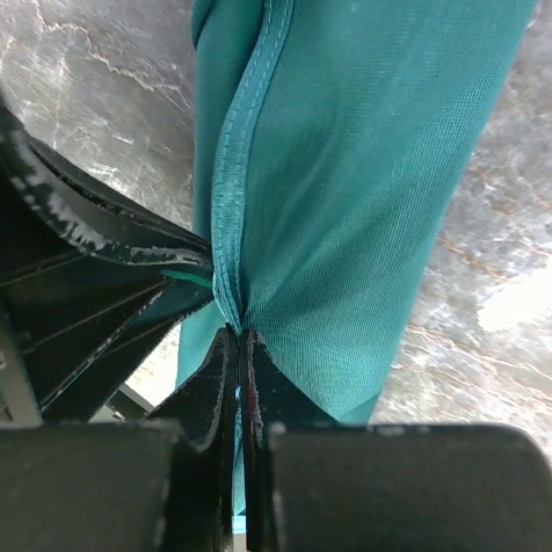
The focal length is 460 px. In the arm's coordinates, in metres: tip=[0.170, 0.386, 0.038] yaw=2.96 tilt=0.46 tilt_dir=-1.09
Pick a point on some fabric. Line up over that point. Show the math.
Fabric: pixel (345, 106)
Where the gripper would land: (260, 297)
Error right in the picture ≈ 0.025 m
Error up in the picture ≈ 0.071 m
Picture right, in the arm's axes = (cos(yaw), sin(yaw)) = (cos(2.96), sin(2.96)) = (-0.984, 0.181)
Picture up, in the arm's axes = (-sin(yaw), cos(yaw)) = (-0.181, -0.984)
Move = error right × picture right + error up × picture up = 0.025 × (-0.984, 0.181) + 0.071 × (-0.181, -0.984) = (-0.037, -0.065) m
New position = tip + move = (0.170, 0.386) + (-0.037, -0.065) = (0.133, 0.321) m
Length of the move = √((-0.037)² + (-0.065)²) = 0.075 m
Lined up before moving (within 0.02 m)? 0.075 ≥ 0.02, so no
